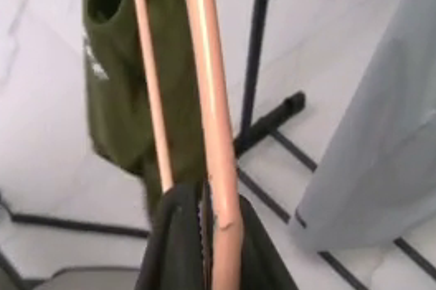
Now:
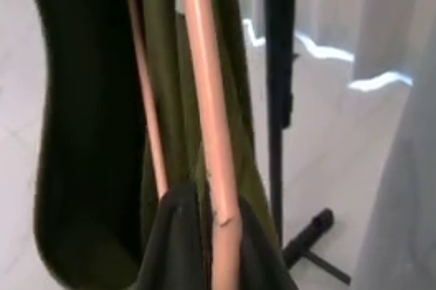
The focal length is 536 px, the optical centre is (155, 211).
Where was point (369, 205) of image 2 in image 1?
[341, 94]
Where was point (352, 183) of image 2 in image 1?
[331, 71]
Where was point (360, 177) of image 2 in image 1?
[339, 65]
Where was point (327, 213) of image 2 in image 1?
[300, 96]
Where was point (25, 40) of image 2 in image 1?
out of view
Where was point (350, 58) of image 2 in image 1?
out of view
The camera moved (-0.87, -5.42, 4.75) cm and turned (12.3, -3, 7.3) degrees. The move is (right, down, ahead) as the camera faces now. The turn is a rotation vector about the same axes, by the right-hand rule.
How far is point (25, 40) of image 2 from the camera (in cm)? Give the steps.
Same point in image 1: out of view, so can't triangulate
Depth ~ 199.5 cm
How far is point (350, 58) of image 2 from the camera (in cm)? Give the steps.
Same point in image 1: out of view, so can't triangulate
Depth ~ 162.3 cm
